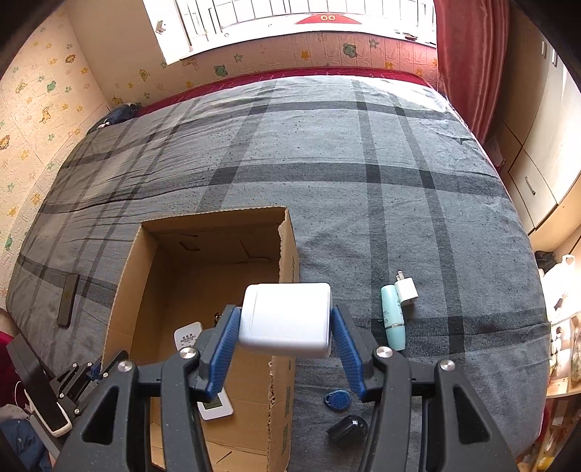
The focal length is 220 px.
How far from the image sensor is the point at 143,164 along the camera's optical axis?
1.865ft

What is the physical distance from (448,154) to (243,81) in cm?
97.7

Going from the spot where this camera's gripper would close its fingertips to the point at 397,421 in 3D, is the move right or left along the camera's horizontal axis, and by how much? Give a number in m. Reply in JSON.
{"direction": "right", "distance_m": 0.030}

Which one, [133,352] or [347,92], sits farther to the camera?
[347,92]

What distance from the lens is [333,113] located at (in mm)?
509

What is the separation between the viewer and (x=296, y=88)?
1.961 feet

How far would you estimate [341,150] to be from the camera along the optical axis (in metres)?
0.431

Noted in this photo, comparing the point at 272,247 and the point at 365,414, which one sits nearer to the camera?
the point at 365,414

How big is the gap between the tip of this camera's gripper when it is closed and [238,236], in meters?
0.178

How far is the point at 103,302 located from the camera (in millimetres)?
346

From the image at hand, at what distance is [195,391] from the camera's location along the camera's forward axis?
0.061m

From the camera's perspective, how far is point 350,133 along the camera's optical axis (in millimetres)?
460

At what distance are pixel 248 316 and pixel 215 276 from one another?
23.7cm

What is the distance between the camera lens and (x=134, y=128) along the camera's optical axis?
2.412ft

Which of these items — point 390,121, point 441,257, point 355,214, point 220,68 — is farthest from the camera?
point 220,68

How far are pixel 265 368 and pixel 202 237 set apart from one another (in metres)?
0.193

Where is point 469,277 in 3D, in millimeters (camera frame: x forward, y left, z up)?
(258, -283, -40)

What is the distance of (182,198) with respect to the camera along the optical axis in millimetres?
442

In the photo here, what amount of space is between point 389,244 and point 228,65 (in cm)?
123.9

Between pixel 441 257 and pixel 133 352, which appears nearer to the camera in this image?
pixel 133 352

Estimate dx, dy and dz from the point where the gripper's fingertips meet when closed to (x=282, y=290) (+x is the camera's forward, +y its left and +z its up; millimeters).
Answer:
(-11, 3, 16)

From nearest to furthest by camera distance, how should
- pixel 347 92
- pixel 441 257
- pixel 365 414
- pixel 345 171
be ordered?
pixel 365 414, pixel 441 257, pixel 345 171, pixel 347 92

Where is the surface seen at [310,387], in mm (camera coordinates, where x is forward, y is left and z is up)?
(236, -29, -166)

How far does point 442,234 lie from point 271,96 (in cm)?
63.9

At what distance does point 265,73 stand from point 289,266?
113.4cm

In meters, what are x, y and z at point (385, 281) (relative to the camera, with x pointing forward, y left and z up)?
(0.289, -0.138, -0.042)

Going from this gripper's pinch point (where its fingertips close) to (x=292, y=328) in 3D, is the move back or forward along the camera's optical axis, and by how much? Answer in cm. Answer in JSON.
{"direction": "back", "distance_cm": 2.3}
